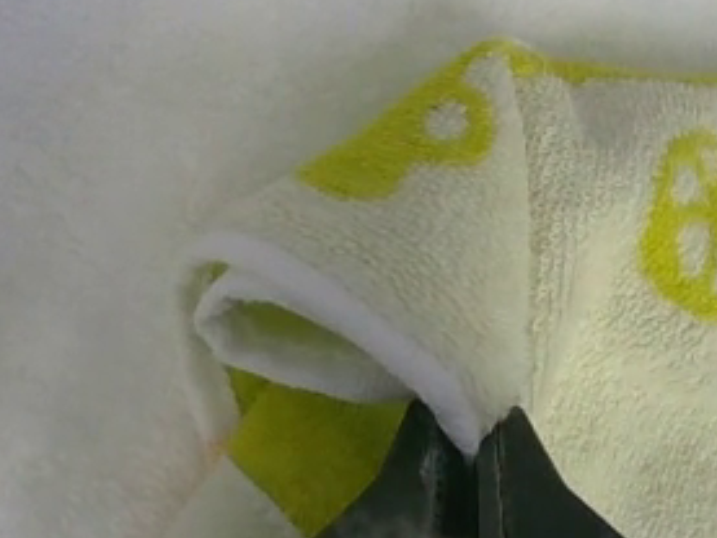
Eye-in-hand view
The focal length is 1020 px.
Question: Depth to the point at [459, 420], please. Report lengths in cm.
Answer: 12.7

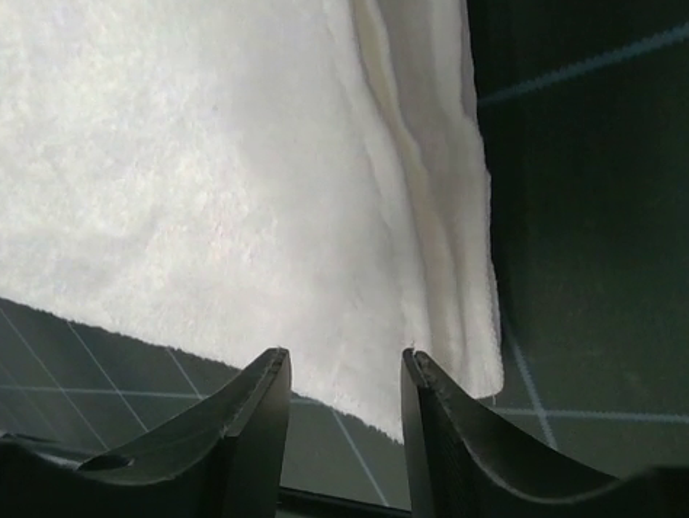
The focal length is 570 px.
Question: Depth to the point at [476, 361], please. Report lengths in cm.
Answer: 17.6

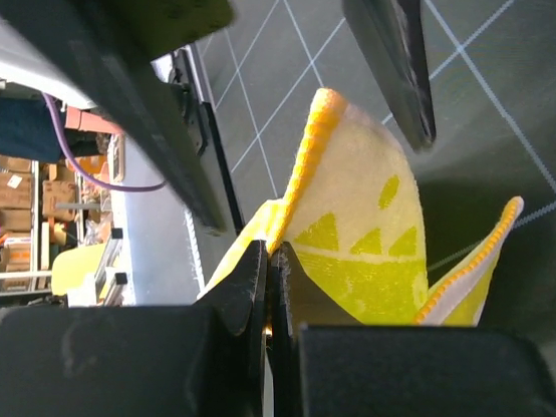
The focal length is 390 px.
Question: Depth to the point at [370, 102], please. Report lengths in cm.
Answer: 29.9

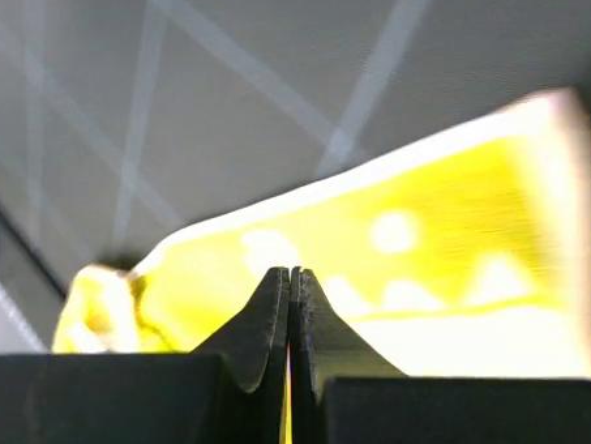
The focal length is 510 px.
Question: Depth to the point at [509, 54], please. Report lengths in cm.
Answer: 13.7

